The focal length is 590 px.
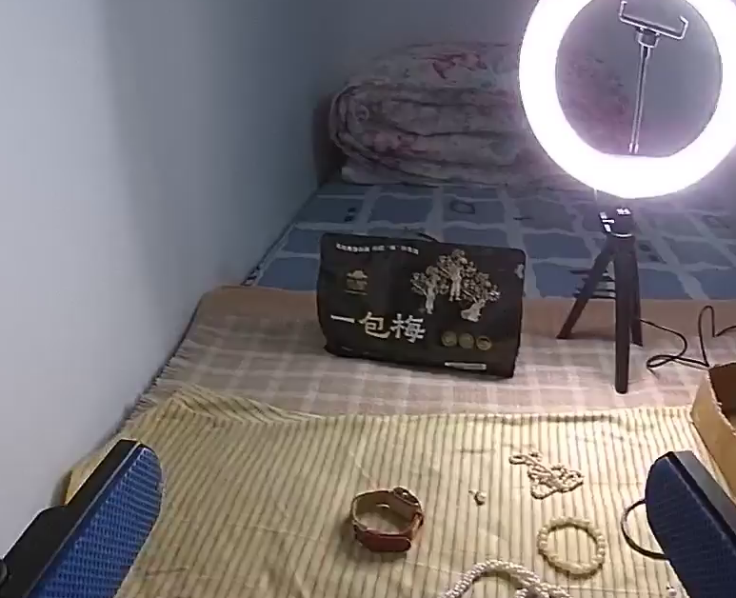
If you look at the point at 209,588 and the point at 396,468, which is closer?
the point at 209,588

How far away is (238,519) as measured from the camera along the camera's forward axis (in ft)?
1.54

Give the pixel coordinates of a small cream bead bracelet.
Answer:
[572,547]

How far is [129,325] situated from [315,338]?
23.4 centimetres

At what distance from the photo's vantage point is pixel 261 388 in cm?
64.6

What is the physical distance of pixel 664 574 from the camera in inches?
15.20

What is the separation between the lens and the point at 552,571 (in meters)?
0.41

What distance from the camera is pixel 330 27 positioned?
1.38 m

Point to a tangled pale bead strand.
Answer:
[546,473]

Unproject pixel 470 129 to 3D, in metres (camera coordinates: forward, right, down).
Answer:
(1.301, 0.235, -0.392)

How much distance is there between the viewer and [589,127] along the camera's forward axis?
557 mm

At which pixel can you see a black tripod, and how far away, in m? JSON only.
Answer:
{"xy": [626, 286], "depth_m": 0.614}

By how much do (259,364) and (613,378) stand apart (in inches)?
16.45

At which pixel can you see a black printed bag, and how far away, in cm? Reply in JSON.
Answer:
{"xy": [422, 311], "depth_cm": 65.4}

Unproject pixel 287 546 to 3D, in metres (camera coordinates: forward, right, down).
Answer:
(0.445, -0.067, 0.201)

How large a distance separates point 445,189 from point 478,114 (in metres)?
0.19

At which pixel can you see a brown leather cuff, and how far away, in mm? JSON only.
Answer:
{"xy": [388, 518], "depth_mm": 472}

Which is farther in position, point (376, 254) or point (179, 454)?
point (376, 254)

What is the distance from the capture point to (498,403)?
60.9cm

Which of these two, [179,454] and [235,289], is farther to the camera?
[235,289]

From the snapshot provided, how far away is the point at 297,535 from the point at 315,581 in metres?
0.05

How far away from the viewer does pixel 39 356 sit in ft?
1.53
